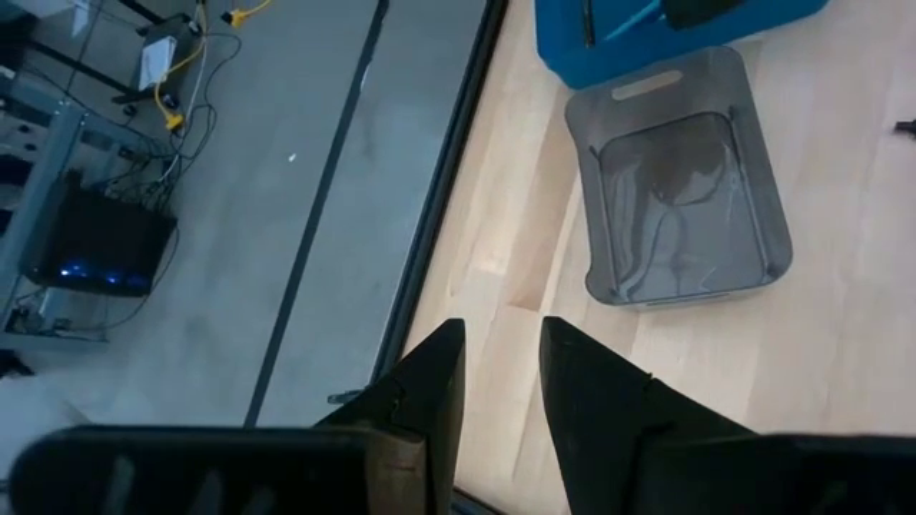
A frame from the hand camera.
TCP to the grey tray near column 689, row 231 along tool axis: 30.2 cm
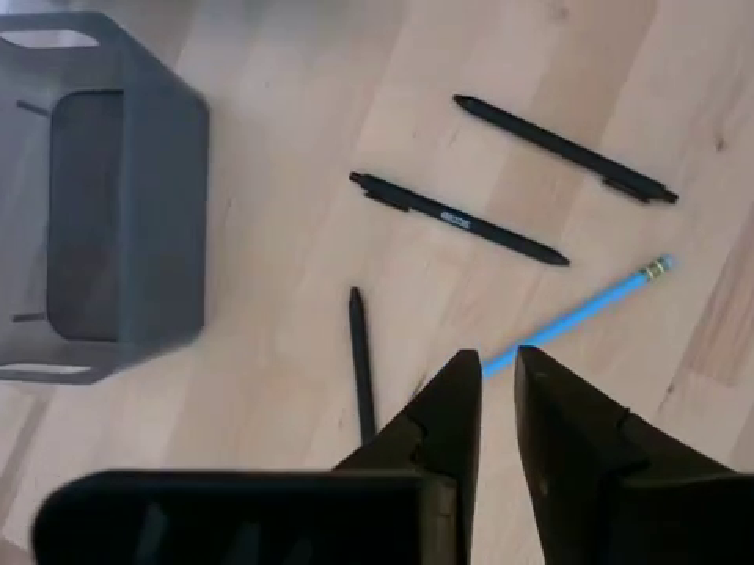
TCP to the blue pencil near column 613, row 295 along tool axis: 18.5 cm
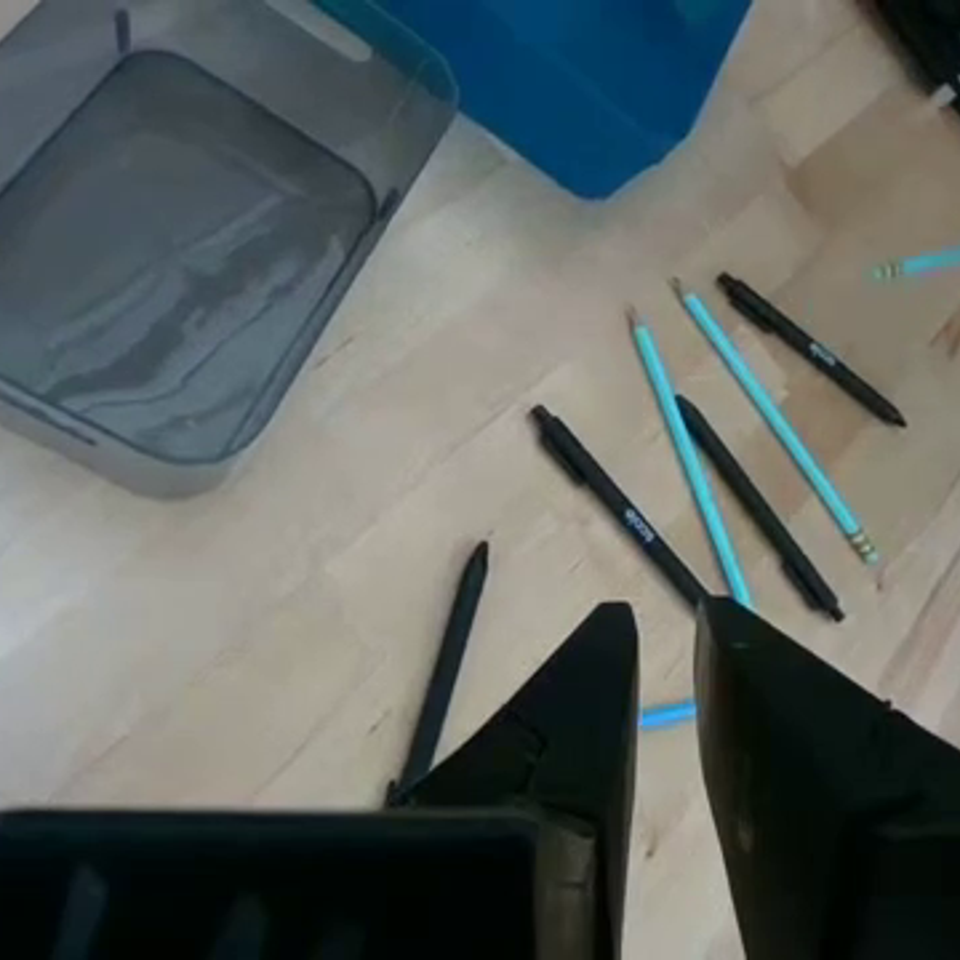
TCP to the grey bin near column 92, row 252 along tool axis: 25.1 cm
